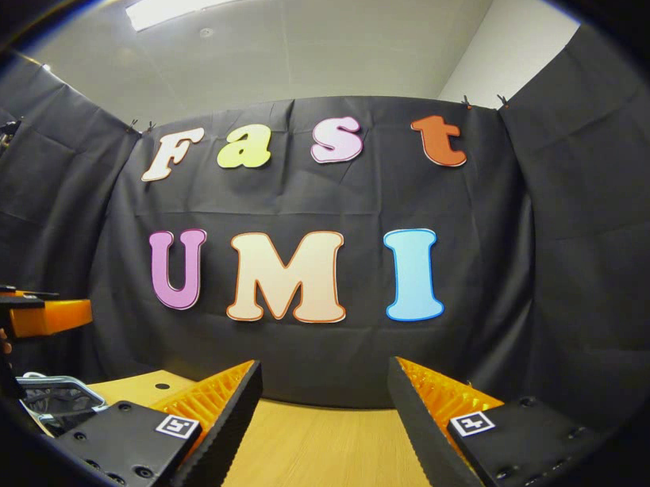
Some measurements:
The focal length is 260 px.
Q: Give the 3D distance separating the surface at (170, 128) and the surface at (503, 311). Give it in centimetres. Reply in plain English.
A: The estimated distance from the surface at (503, 311) to the surface at (170, 128) is 167.9 cm.
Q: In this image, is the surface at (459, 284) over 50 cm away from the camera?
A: yes
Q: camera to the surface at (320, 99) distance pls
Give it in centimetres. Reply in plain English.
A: Looking through the camera, the surface at (320, 99) is about 92.8 cm away.
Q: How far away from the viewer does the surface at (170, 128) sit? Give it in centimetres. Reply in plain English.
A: Along the camera's viewing axis, the surface at (170, 128) is 99.0 cm out.
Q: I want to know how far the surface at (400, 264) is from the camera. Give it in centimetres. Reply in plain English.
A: The depth of the surface at (400, 264) is 71.1 cm.
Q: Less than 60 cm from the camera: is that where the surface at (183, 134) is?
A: no
